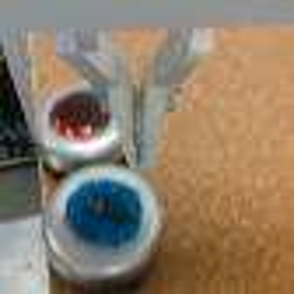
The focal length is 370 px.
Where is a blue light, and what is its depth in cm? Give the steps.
Location: (103, 215)
Opposite edges: (68, 213), (138, 213)
Size in pixels = 138 − 68 = 70 px
True size ≈ 3.8 cm
Distance = focal length × true size / size in pixels = 370 × 3.8 / 70 = 20.1 cm
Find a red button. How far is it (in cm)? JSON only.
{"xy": [78, 117], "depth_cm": 24.2}
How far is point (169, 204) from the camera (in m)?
0.254
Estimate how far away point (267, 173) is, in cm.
27.1
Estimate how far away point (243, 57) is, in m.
0.347
